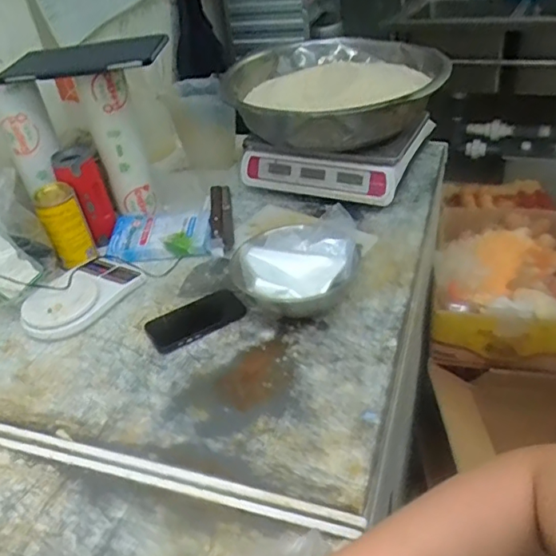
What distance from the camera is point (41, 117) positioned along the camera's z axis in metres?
0.99

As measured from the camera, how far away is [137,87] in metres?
1.32

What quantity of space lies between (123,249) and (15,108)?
305 mm

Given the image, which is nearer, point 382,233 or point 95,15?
point 382,233

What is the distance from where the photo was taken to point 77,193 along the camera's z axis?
3.324 ft

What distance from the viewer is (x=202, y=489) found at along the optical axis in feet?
2.04

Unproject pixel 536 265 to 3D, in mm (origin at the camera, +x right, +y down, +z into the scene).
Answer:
(582, -28, 1222)

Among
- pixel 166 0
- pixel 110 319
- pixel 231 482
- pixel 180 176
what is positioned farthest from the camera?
pixel 166 0

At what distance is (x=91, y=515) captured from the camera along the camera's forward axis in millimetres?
612

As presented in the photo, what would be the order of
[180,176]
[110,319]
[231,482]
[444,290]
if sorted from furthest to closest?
[180,176] → [444,290] → [110,319] → [231,482]

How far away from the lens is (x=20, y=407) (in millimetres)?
758

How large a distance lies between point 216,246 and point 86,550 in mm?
574

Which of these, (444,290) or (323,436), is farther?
(444,290)

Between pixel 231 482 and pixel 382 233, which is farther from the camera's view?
pixel 382 233

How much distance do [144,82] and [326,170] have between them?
55.7 cm

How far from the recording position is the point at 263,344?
2.639ft

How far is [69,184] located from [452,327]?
2.705 ft

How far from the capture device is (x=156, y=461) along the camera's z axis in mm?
661

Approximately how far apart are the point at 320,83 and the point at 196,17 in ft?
4.02

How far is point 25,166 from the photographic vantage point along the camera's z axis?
40.30 inches

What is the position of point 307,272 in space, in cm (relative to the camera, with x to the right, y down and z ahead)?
(4.6, -0.8, 83.5)

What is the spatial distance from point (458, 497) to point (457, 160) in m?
2.54

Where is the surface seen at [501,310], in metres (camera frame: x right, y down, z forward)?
(0.466, 0.068, 1.134)
